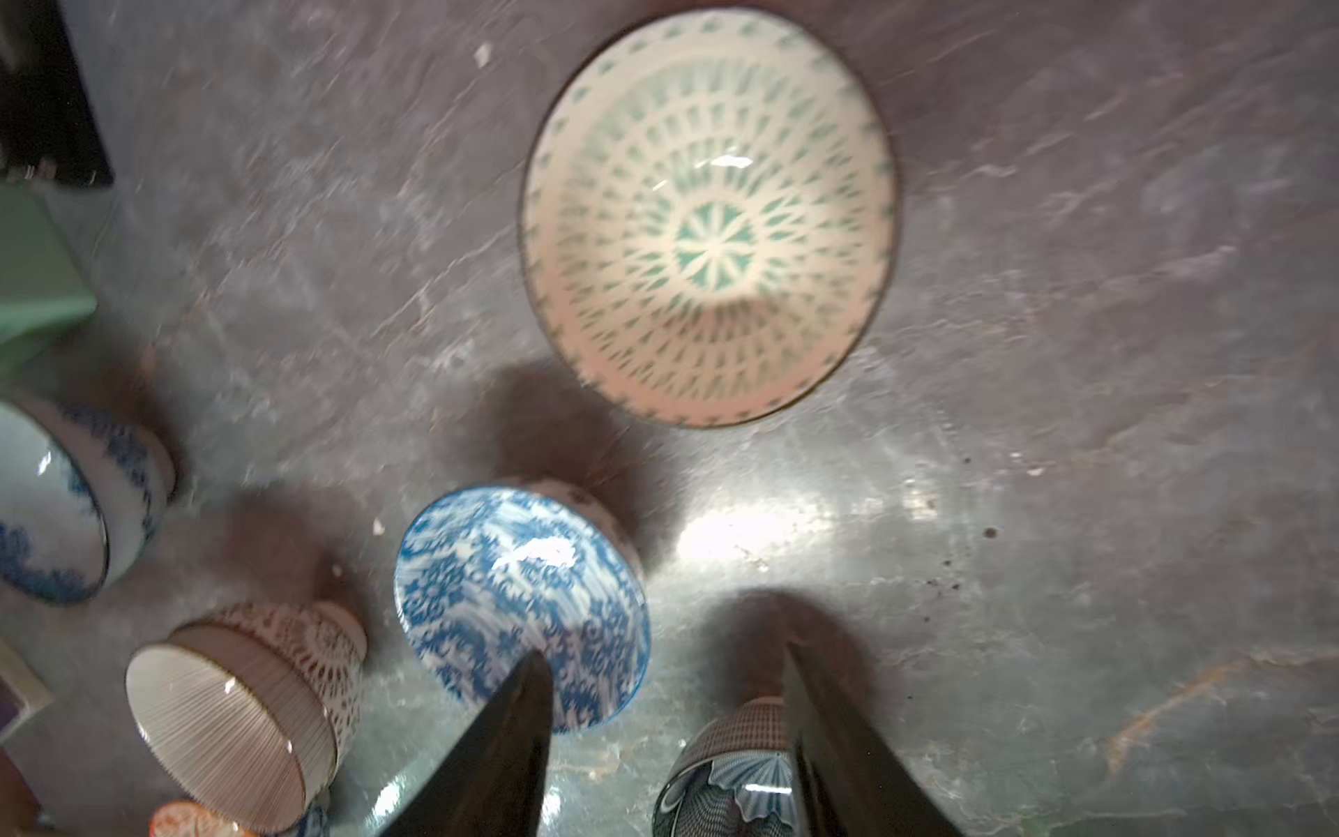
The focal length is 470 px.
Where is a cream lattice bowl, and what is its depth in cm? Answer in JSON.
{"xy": [708, 207], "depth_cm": 19.2}
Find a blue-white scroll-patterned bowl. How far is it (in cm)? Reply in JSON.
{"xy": [518, 570], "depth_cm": 25.1}
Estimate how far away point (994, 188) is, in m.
0.179
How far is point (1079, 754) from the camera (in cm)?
23.1
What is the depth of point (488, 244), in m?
0.223
